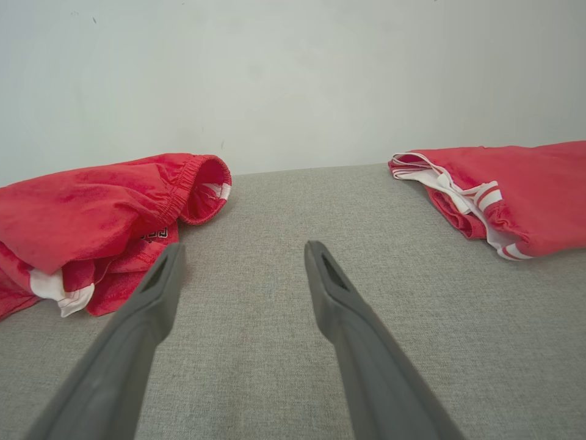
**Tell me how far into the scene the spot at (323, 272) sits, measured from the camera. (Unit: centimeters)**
9.6 cm

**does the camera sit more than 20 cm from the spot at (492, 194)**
yes

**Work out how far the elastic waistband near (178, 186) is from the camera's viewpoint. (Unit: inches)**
11.1 in

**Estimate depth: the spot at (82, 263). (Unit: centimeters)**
21.1 cm

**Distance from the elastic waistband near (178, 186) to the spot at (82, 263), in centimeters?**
10.9 cm

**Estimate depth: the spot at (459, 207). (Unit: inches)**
11.4 in

